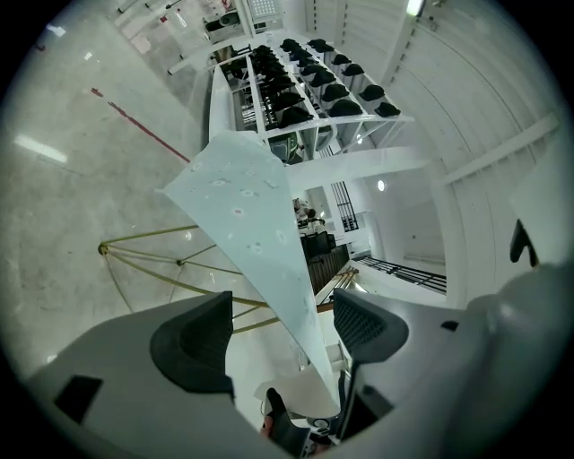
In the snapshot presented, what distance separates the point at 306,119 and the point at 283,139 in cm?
25.9

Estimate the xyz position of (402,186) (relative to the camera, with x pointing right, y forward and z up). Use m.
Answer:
(5.113, 4.775, 1.787)

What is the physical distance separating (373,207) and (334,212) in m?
2.459

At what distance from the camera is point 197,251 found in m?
0.778

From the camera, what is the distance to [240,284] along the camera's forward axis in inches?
45.73

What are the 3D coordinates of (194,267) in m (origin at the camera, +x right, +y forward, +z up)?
(-0.548, 0.712, -0.241)

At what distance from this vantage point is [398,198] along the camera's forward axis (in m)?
5.194

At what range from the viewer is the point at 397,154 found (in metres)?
1.186

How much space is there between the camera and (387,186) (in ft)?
18.321

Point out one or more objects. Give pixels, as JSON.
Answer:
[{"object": "tablecloth", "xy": [247, 215]}]

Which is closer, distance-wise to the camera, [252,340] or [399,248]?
[252,340]

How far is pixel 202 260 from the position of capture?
2.611ft

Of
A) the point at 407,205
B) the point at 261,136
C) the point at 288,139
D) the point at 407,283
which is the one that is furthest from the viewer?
the point at 407,205

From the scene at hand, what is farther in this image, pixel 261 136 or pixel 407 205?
pixel 407 205

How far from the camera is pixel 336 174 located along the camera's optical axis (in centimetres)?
125.7

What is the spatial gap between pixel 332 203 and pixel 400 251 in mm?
4436

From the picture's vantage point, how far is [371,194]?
22.343ft

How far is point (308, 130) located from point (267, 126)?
1.237 feet
